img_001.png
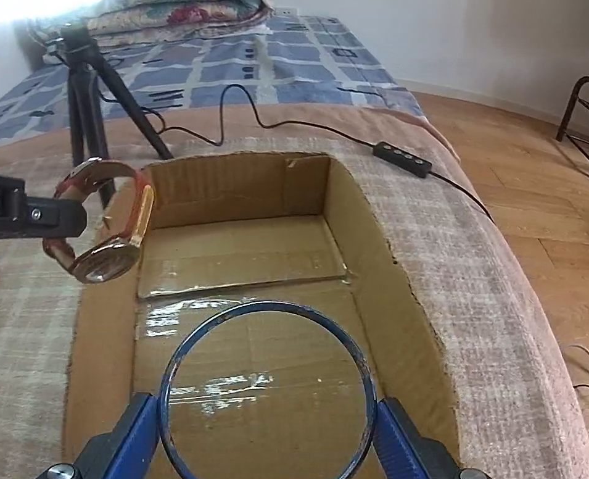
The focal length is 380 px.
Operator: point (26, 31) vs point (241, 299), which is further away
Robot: point (26, 31)
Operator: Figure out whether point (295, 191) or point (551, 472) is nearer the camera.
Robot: point (551, 472)
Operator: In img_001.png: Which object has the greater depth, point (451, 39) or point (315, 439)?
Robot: point (451, 39)
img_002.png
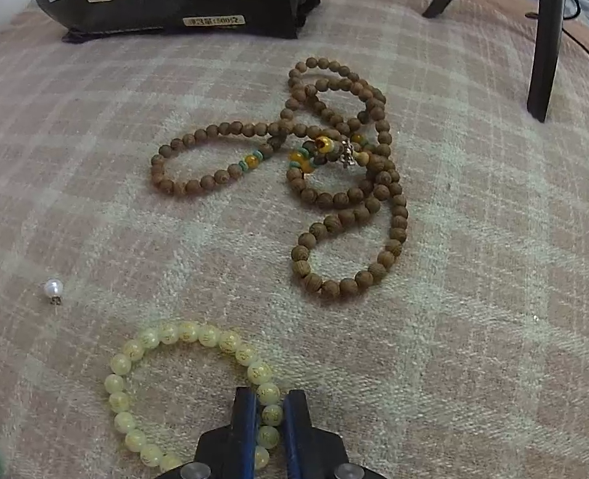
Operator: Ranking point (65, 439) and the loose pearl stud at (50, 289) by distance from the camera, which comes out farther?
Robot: the loose pearl stud at (50, 289)
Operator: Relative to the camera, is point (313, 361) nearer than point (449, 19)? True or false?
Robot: true
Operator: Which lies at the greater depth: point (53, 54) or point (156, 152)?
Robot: point (53, 54)
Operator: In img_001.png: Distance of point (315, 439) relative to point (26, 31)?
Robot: 52.3 inches
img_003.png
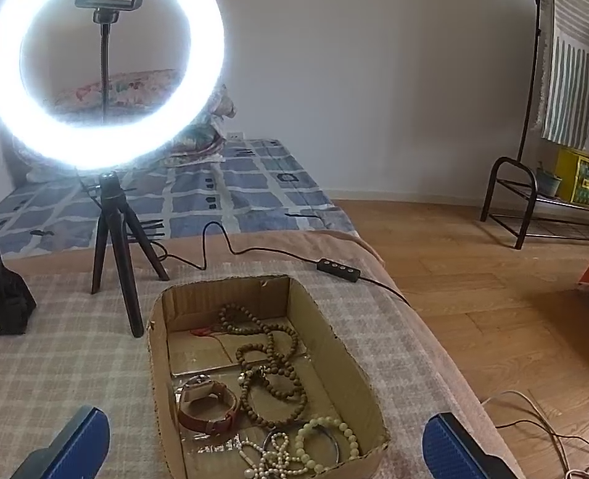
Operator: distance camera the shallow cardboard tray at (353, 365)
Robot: 13.0 inches
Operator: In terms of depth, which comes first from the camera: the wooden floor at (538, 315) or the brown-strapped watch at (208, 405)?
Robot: the brown-strapped watch
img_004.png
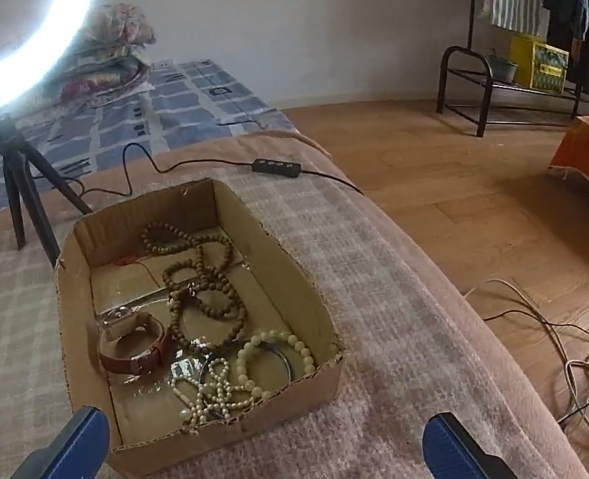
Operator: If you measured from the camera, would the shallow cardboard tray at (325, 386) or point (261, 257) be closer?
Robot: the shallow cardboard tray at (325, 386)
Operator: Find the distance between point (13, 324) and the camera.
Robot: 12.3 inches
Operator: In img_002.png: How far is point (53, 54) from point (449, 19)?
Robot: 13.4 inches
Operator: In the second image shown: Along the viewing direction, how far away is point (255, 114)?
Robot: 7.5 inches
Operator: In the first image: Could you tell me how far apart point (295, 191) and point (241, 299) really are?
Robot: 4.2 inches
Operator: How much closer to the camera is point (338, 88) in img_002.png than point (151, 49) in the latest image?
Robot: 47.9 inches
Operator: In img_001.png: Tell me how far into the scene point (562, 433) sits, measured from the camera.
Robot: 7.5 inches
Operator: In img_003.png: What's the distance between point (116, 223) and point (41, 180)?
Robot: 36.4 inches
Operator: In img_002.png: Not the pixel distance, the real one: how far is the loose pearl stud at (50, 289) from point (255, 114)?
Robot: 5.1 inches
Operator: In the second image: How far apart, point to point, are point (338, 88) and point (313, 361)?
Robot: 5.2 inches
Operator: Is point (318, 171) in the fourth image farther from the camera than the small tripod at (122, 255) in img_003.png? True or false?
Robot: true
